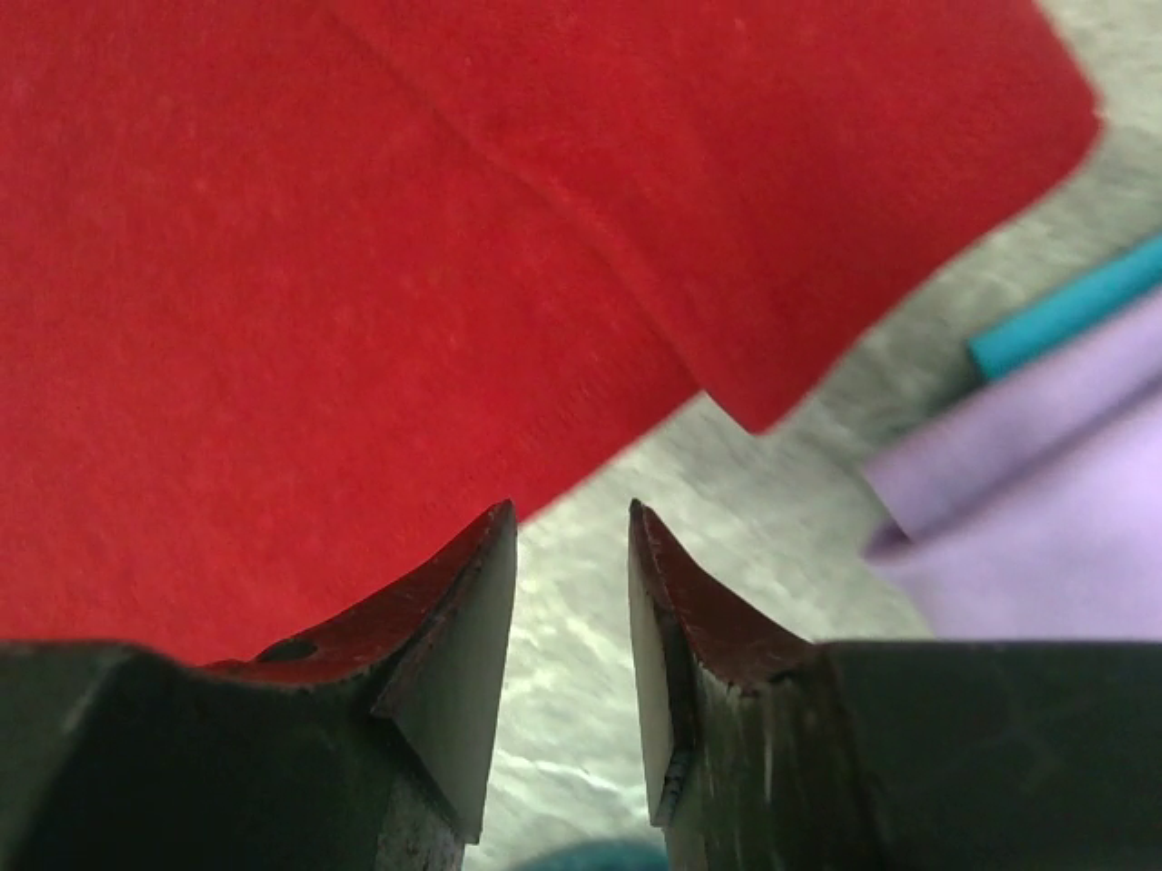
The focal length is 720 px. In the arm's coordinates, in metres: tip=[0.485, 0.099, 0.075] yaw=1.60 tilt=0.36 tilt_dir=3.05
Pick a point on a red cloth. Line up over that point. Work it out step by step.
Red cloth: at (356, 267)
Where the gripper would land: (569, 400)
Error right in the picture ≈ -0.051 m
Error up in the picture ≈ 0.039 m
Picture right, in the arm's axes = (cos(yaw), sin(yaw)) = (cos(1.60), sin(1.60)) = (-0.029, 1.000)
Picture up, in the arm's axes = (-sin(yaw), cos(yaw)) = (-1.000, -0.029)
Move = error right × picture right + error up × picture up = -0.051 × (-0.029, 1.000) + 0.039 × (-1.000, -0.029) = (-0.038, -0.052) m
Target = tip + move = (0.485, 0.099) + (-0.038, -0.052) = (0.447, 0.047) m
Length of the move = √((-0.038)² + (-0.052)²) = 0.064 m
Lined up already (within 0.02 m)? 0.064 ≥ 0.02, so no
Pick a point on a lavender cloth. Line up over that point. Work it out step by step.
Lavender cloth: at (1023, 499)
Where the gripper would land: (569, 400)
Error right in the picture ≈ 0.101 m
Error up in the picture ≈ -0.002 m
Picture right, in the arm's axes = (cos(yaw), sin(yaw)) = (cos(1.60), sin(1.60)) = (-0.029, 1.000)
Picture up, in the arm's axes = (-sin(yaw), cos(yaw)) = (-1.000, -0.029)
Move = error right × picture right + error up × picture up = 0.101 × (-0.029, 1.000) + (-0.002) × (-1.000, -0.029) = (-0.001, 0.101) m
Target = tip + move = (0.485, 0.099) + (-0.001, 0.101) = (0.484, 0.200) m
Length of the move = √((-0.001)² + 0.101²) = 0.101 m
Lined up already (within 0.02 m)? 0.101 ≥ 0.02, so no
